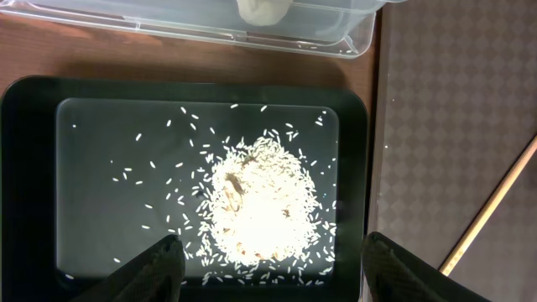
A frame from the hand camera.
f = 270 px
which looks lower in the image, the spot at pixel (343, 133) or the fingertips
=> In the image, the fingertips appear lower than the spot at pixel (343, 133).
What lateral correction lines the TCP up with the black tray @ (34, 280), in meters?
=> I need to move sideways to line up with the black tray @ (34, 280), and the move is 0.191 meters to the left.
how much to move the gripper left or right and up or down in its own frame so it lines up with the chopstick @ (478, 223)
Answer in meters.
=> Aligning the claw with the chopstick @ (478, 223) in the gripper's own frame takes 0.200 meters to the right and 0.104 meters down.
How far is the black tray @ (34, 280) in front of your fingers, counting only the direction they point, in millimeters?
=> Measured along the approach axis, the fingertips are short of the black tray @ (34, 280) by 79 millimeters.
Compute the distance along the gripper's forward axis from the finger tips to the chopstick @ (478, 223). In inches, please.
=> The forward distance from the fingertips along the tool axis to the chopstick @ (478, 223) is 5.2 inches.
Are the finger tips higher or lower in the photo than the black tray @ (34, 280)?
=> The finger tips are higher in the photo.
